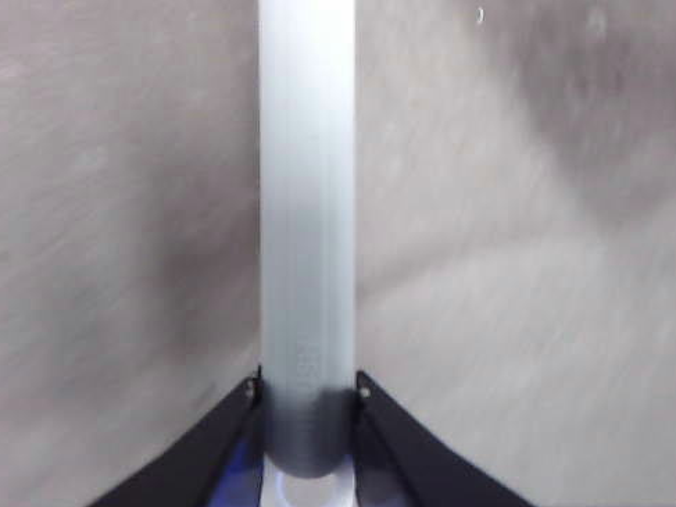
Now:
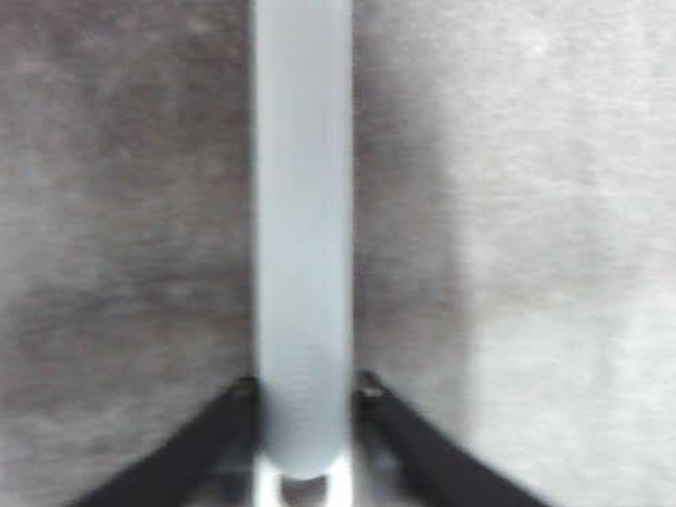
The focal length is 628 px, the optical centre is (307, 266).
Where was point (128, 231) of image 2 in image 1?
[241, 287]
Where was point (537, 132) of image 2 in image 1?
[404, 210]
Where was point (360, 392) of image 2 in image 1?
on the gripper
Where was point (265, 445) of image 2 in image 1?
moved
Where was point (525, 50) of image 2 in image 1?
[389, 179]
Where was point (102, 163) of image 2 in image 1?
[226, 264]
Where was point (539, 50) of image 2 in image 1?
[395, 177]
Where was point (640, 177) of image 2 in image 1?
[458, 216]
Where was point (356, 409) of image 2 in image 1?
on the gripper
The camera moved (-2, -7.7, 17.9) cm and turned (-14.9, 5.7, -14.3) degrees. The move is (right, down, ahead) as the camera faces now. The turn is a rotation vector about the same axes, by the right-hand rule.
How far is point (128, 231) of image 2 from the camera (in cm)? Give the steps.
In image 1: (241, 287)
Lens distortion: small
With the camera's turn undone = (241, 287) rotated by (14.9, -5.7, 14.3) degrees = (192, 96)
Parallax in y = 96 - 231 = -135 px
Pixels from centre = 96 - 266 = -170 px
Depth = (focal length × move down - pixels from centre × move ahead) / parallax = (628 × (-7.7) - (-170) × 17.9) / (-135) = (-4835.6 - (-3043)) / (-135) = -1792.6 / (-135) = 13.3 cm
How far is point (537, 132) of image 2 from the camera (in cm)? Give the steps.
In image 1: (404, 210)
Lens distortion: small
With the camera's turn undone = (404, 210) rotated by (14.9, -5.7, 14.3) degrees = (377, 61)
Parallax in x = 377 - 537 = -160 px
Pixels from centre = 377 - 307 = 70 px
Depth = (focal length × move right - pixels from centre × move ahead) / parallax = (628 × (-2) - 70 × 17.9) / (-160) = (-1256 - 1253) / (-160) = -2509 / (-160) = 15.7 cm
